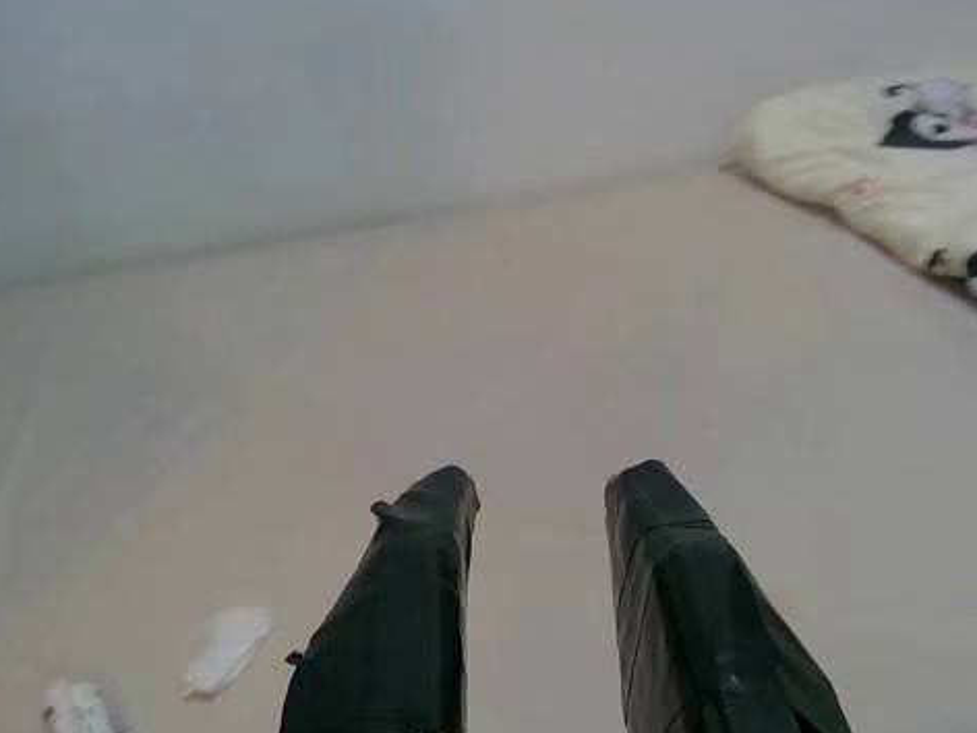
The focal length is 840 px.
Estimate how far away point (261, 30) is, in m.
0.957
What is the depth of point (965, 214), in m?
0.812
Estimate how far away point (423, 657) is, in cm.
6.7
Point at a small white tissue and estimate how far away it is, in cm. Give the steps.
Position in the image: (239, 626)
Edge pixels: (196, 696), (251, 608)
Size in the image = √((251 - 196)² + (696 - 608)²) = 104 px
Actual size ≈ 6.8 cm
Depth = focal length × actual size / size in the image = 840 × 6.8 / 104 = 54.9 cm
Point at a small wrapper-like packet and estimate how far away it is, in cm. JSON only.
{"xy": [77, 717], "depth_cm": 52.4}
